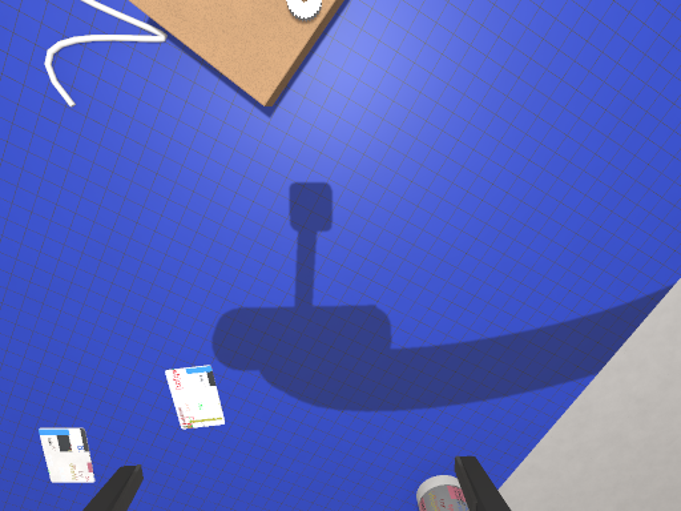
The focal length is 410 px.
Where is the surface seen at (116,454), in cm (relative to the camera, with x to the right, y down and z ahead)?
(-28.1, 24.9, 51.8)

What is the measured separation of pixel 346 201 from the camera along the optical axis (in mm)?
425

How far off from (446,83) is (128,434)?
53.9 centimetres

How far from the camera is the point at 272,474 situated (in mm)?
542

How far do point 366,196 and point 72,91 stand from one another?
0.949 ft

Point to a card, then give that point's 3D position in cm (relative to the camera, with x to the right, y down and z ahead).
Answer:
(196,397), at (-17.2, 16.9, 49.5)

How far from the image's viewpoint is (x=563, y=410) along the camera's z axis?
1.738 feet

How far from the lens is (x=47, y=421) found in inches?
19.56

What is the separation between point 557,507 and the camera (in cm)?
161.4

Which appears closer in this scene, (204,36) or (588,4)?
(204,36)

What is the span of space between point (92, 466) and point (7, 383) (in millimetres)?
145

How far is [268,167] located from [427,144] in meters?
0.159

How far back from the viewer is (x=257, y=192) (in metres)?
0.417

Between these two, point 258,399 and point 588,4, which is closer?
point 588,4

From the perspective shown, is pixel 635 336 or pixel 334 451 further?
pixel 635 336

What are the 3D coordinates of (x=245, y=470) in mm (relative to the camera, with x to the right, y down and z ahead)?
(-123, 279, 537)

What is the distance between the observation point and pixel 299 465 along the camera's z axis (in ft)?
1.767

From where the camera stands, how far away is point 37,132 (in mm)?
388
